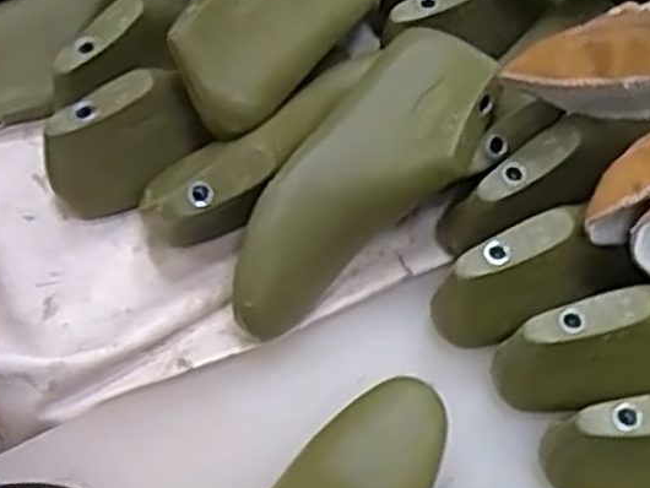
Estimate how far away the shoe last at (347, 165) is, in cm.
62.4
